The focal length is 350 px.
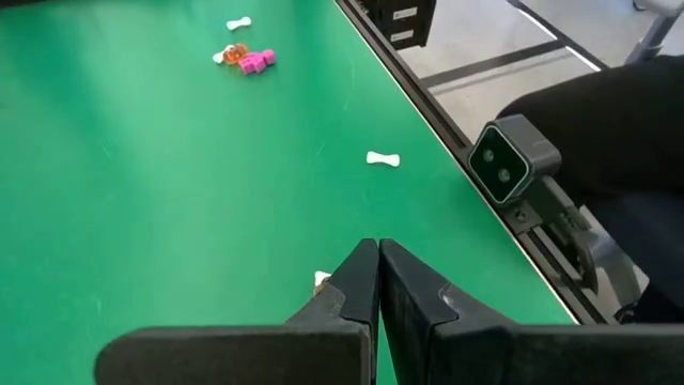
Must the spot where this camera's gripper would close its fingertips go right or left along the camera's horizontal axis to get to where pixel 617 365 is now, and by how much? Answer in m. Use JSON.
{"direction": "right", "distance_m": 0.019}

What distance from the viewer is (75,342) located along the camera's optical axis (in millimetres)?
193

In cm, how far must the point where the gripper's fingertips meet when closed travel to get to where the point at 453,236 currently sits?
14.4

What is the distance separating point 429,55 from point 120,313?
180.5 cm

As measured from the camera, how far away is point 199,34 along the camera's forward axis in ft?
1.190

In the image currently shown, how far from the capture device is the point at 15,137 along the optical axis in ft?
0.915

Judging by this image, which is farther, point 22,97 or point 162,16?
point 162,16

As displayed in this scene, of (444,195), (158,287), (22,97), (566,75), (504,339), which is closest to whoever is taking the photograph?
(504,339)

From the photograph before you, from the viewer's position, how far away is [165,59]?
1.111ft

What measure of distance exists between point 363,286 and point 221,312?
0.160 m

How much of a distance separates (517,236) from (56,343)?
29.2cm

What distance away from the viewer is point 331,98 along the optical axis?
31.3cm

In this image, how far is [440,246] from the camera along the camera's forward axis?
233 millimetres

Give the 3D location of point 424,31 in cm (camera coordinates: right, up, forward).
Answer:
(14.6, 30.2, 63.3)

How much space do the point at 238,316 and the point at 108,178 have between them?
0.153 metres

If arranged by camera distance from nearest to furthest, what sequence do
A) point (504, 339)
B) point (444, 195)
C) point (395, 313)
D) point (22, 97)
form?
point (504, 339) < point (395, 313) < point (444, 195) < point (22, 97)

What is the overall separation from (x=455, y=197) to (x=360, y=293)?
0.666ft

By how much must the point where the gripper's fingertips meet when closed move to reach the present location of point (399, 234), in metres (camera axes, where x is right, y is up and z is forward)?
(0.027, -0.007, 0.128)

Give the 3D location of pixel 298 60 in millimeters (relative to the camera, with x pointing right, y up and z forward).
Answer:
(-46, 134, 342)

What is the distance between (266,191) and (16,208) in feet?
0.576

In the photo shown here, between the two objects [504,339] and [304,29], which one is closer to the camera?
[504,339]

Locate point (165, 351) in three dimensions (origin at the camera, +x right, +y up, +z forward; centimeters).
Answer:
(-1.9, -1.6, 3.6)

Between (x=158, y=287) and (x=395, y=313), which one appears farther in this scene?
(x=158, y=287)

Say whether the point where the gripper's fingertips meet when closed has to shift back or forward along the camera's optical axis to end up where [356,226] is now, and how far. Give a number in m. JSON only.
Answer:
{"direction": "forward", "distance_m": 0.131}

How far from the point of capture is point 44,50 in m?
0.343

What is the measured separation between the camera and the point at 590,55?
70.00 inches

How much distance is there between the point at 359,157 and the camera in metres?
0.275
